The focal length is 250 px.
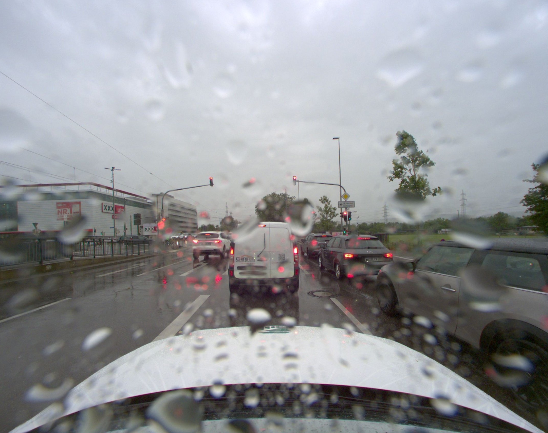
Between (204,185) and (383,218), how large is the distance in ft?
54.0

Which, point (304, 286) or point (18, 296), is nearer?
point (304, 286)

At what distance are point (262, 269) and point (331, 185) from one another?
19.2 m

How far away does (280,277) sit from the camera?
576 cm

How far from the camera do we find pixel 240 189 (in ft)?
19.4

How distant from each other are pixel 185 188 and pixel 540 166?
41501 millimetres

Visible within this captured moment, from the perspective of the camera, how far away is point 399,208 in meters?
17.8

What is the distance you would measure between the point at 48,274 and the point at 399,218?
76.5 ft

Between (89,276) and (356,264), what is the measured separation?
38.0ft

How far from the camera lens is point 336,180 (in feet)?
76.7

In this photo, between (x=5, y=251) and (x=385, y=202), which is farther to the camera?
(x=385, y=202)

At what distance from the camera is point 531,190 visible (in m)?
32.3

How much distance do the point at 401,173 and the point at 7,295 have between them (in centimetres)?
2042

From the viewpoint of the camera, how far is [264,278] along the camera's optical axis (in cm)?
574

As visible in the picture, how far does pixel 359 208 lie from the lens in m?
23.1

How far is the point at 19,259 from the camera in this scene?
26.8 feet

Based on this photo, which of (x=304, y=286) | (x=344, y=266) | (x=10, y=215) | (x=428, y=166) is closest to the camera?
(x=304, y=286)

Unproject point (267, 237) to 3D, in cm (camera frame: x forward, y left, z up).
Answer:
(591, 16, -50)

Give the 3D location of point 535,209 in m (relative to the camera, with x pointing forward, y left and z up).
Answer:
(32.40, -32.83, 0.75)

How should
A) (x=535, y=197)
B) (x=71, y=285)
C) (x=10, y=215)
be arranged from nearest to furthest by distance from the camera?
(x=71, y=285) → (x=10, y=215) → (x=535, y=197)

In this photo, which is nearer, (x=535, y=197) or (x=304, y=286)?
(x=304, y=286)

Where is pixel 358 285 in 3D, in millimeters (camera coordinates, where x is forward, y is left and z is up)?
(7148, -2430, -1979)

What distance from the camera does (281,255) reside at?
5852 millimetres
